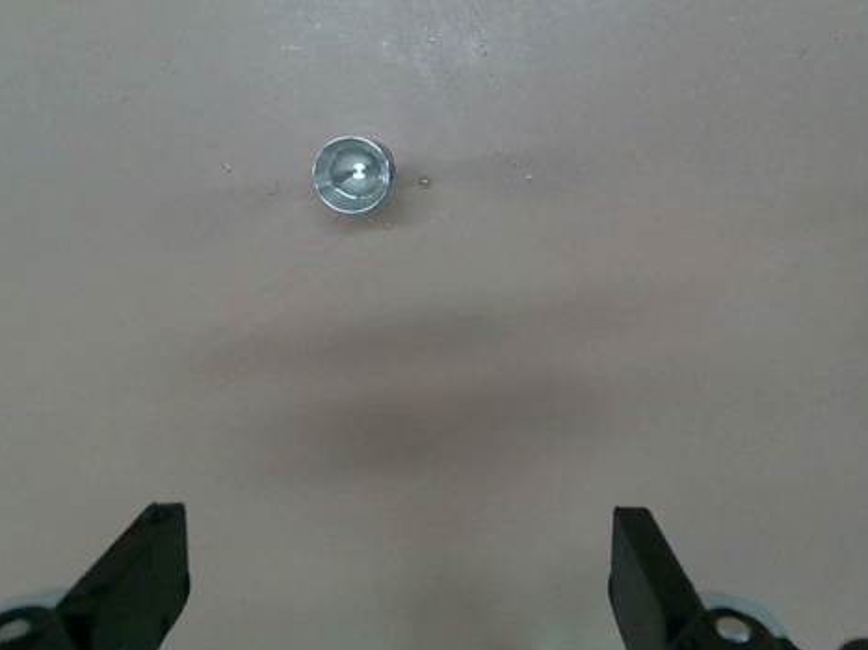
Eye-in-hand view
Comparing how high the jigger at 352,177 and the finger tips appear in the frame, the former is higher.
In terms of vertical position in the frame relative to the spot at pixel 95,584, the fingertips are further up.
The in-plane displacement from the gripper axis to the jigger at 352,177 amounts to 5.2 cm left and 7.9 cm up.
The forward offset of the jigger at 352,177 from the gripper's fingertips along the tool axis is 30.4 cm.
